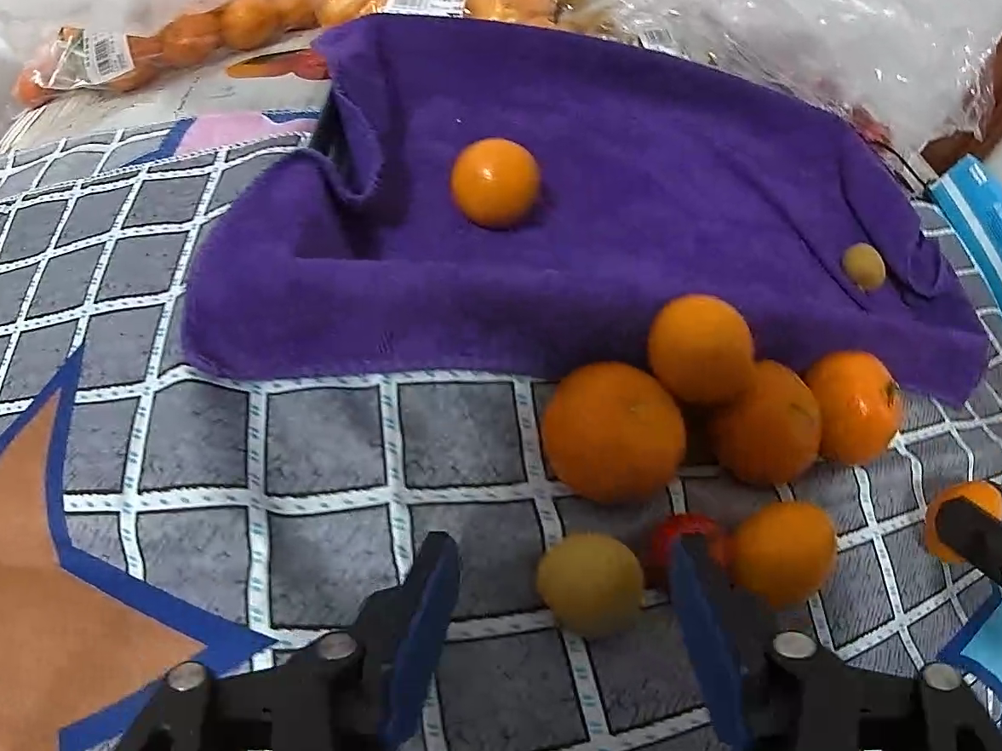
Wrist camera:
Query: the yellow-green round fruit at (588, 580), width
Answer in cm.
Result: 2.5
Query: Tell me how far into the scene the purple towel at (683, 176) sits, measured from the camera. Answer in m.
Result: 0.247
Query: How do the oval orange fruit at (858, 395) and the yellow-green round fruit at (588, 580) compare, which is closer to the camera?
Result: yellow-green round fruit
